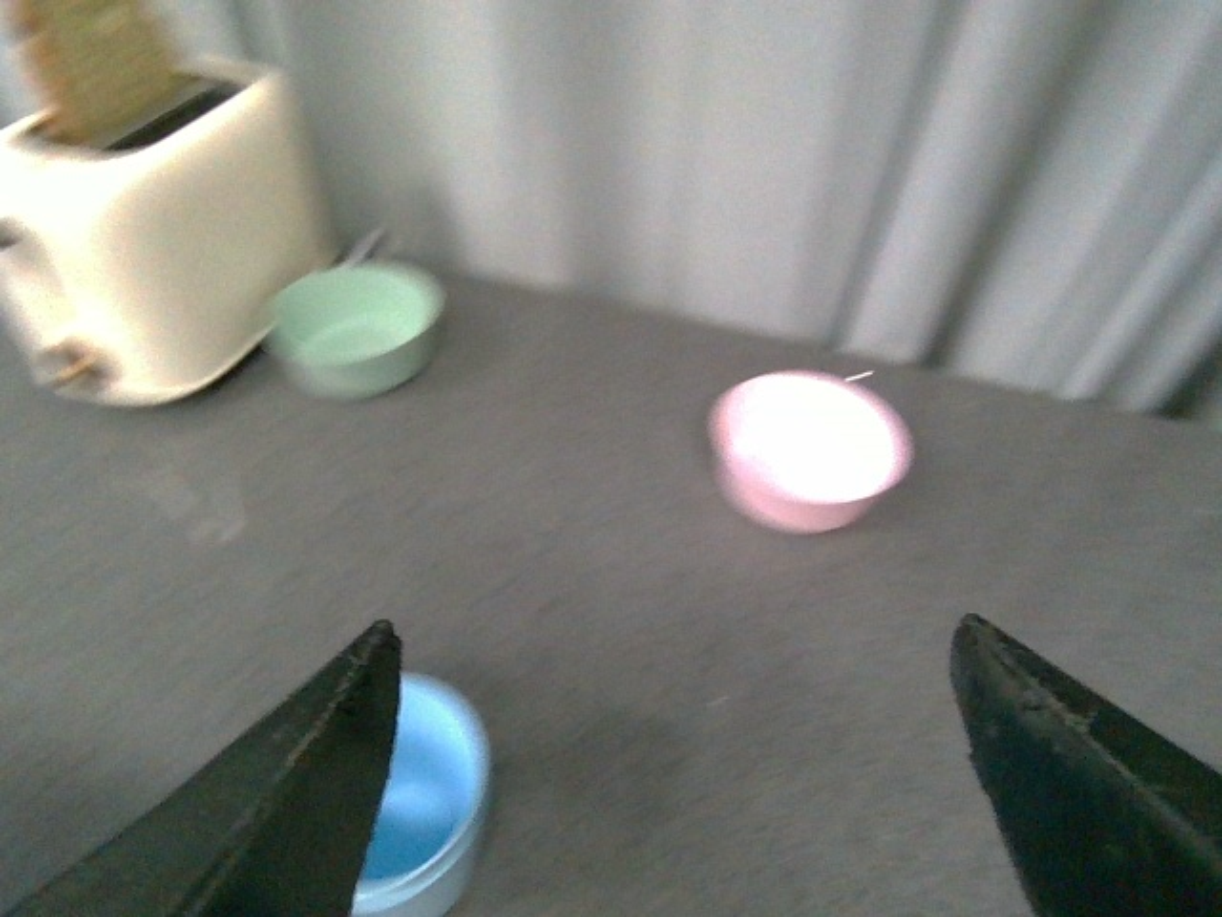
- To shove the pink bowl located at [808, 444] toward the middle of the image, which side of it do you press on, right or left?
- Right
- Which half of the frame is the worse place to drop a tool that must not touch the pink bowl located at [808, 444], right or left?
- Right
